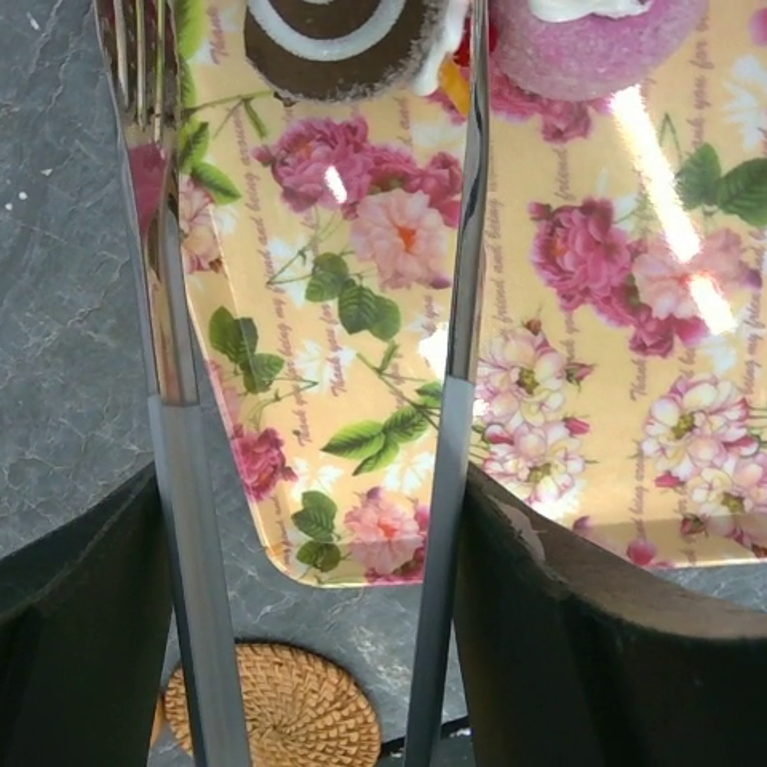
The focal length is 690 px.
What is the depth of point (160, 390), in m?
0.124
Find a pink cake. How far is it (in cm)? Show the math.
Location: (574, 59)
Edges: (494, 50), (675, 50)
Span in the image = 675 - 494 = 181 px
True span: about 4.4 cm
Depth = focal length * true span / span in the image = 690 * 4.4 / 181 = 16.8 cm
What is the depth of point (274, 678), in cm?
32.0
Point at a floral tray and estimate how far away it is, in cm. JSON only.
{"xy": [705, 211], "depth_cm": 20.5}
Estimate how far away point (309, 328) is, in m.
0.242
